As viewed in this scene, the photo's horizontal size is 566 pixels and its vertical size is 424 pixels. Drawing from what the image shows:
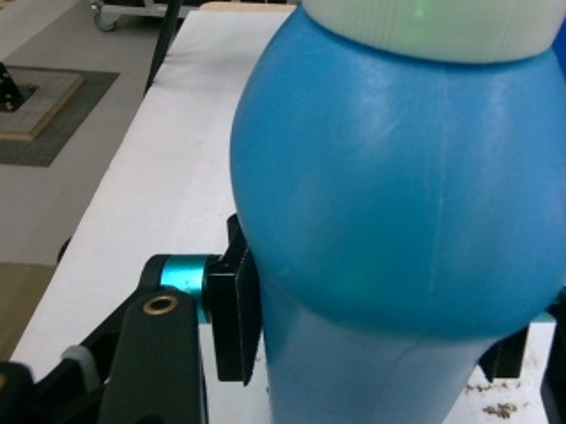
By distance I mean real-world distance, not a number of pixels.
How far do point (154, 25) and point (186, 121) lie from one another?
1789mm

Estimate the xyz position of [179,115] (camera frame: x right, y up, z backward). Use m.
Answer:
(-0.089, 0.084, -0.341)

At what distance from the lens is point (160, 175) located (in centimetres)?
28.9

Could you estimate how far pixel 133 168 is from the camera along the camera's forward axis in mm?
294

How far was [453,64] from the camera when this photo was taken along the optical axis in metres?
0.05

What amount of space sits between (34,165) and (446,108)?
1359mm

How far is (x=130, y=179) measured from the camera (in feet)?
0.94

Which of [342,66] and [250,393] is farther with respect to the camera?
[250,393]

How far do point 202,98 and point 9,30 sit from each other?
193.1cm

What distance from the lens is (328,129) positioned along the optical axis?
52mm

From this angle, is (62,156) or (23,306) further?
(62,156)

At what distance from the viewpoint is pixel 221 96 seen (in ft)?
1.19

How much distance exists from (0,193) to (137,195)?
105.9 centimetres

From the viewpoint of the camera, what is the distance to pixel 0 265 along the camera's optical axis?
1.236ft

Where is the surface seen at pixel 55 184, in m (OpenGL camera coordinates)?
(-0.632, 0.077, -1.124)

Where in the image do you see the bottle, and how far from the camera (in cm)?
(409, 177), 5.0 cm

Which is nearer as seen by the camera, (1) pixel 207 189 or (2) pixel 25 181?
(1) pixel 207 189

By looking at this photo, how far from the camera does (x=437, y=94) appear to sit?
0.157 ft
